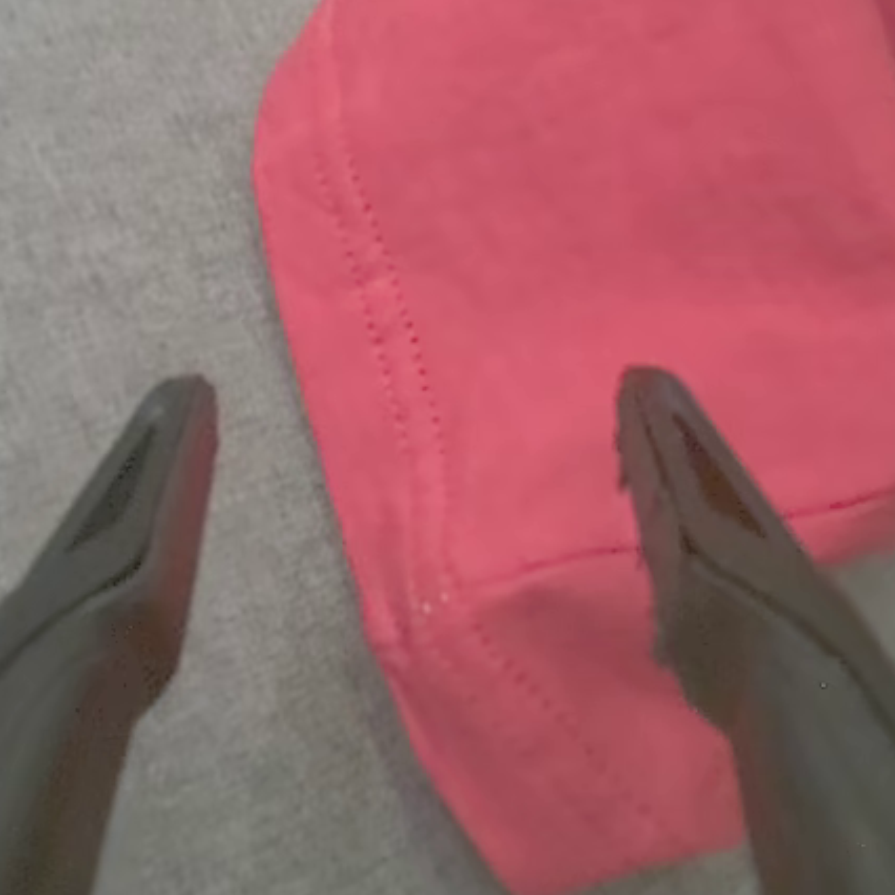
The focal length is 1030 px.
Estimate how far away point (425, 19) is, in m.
0.140
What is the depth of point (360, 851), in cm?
11.9
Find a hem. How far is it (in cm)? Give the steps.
Pixel: (381, 356)
Opposite edges: (263, 98), (577, 888)
Size in pixels = sqrt((577 - 263)^2 + (888 - 98)^2) = 850 px
Real size: about 11.3 cm
Depth = focal length * real size / size in pixels = 1030 * 11.3 / 850 = 13.7 cm
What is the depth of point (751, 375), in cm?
11.9
